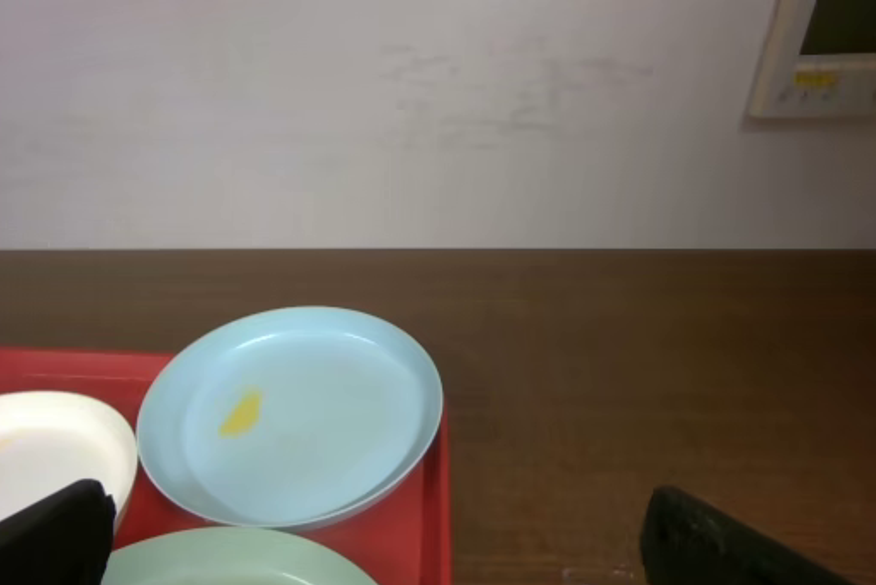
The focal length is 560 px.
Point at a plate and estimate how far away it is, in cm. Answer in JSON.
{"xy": [294, 405], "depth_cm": 37.1}
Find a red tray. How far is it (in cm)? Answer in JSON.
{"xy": [391, 539], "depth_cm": 28.8}
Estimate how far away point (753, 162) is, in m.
0.591
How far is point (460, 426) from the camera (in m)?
0.370
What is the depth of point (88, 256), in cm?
63.6
